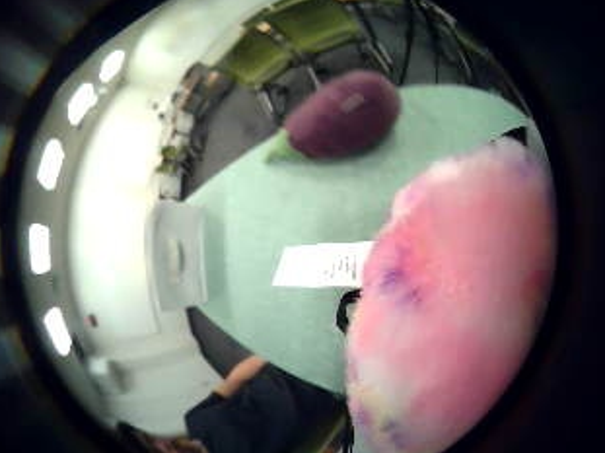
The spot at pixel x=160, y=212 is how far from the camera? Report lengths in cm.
The spot at pixel x=160, y=212 sits about 28.3 centimeters away.

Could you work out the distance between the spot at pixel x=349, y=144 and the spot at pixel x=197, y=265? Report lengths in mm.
Best guess: 471 millimeters.

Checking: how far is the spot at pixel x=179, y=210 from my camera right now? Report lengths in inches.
Somewhere near 13.1 inches.

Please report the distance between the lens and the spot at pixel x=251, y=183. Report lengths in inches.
Its depth is about 11.8 inches.

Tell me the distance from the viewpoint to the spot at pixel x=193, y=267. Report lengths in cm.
About 35.8 centimeters from the camera.

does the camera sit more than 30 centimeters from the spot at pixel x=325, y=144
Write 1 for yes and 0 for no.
0

